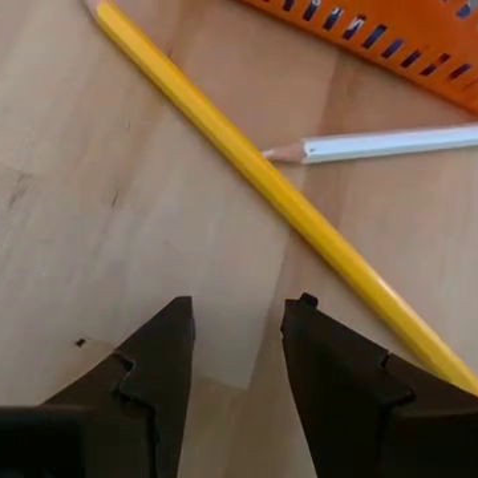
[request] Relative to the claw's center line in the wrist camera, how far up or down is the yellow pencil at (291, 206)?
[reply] 2.4 centimeters up.
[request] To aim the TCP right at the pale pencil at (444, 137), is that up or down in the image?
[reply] Up.
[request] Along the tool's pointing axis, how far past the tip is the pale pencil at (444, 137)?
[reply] Approximately 3.7 centimeters.
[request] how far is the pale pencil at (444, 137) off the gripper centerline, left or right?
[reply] 6.2 centimeters to the right.
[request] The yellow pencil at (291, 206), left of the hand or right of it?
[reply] Right.
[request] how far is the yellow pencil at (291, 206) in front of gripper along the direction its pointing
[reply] Approximately 1.4 centimeters.
